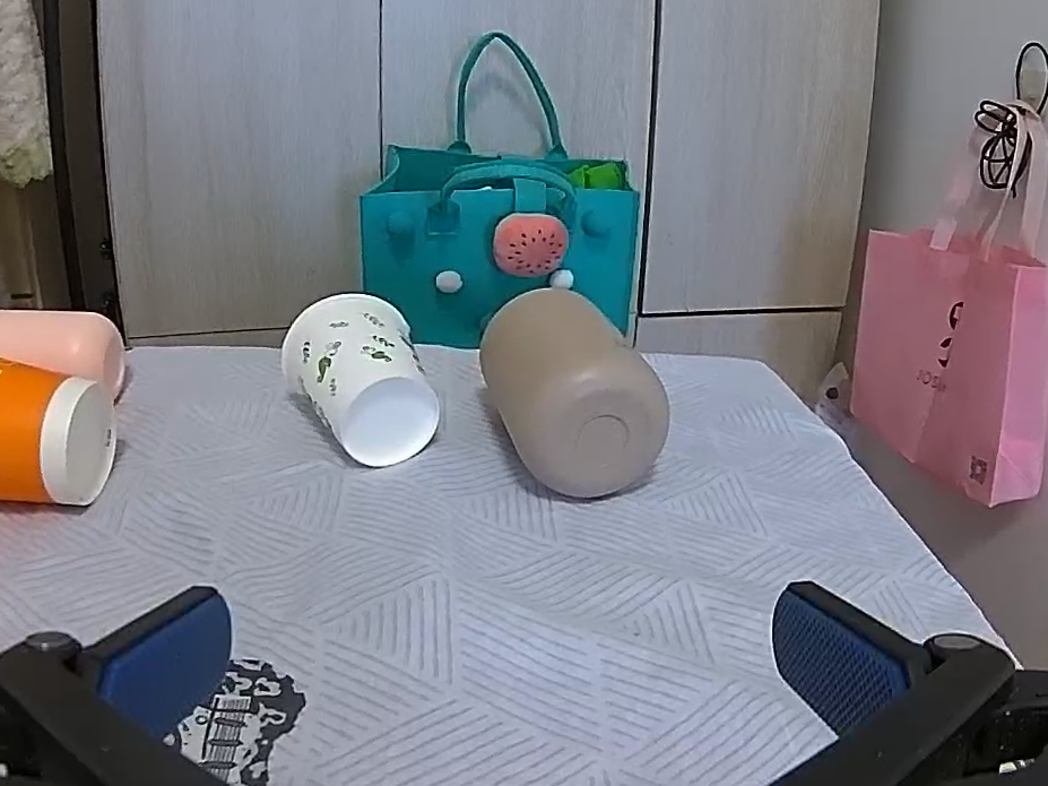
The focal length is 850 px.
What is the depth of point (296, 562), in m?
0.34
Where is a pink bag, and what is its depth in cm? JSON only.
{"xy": [958, 357], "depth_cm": 83.2}
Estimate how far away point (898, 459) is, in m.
1.06
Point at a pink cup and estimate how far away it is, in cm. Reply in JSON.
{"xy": [42, 340], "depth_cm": 42.8}
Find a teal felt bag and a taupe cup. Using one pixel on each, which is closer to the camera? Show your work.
Teal felt bag: pixel (500, 256), depth ≈ 84.9 cm
Taupe cup: pixel (579, 408), depth ≈ 37.5 cm
Depths: 37.5 < 84.9
Answer: taupe cup
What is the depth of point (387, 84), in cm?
96.7
